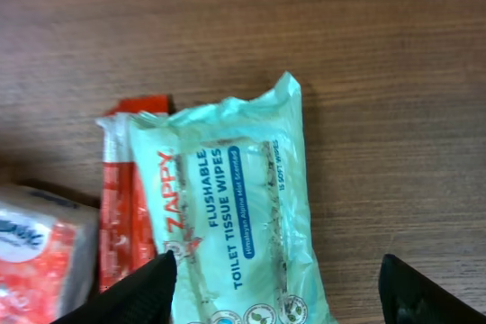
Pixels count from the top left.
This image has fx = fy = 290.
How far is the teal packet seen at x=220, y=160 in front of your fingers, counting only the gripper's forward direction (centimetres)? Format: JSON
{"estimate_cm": 3.6}
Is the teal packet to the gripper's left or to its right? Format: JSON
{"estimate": "left"}
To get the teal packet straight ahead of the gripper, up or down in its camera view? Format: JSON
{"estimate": "up"}
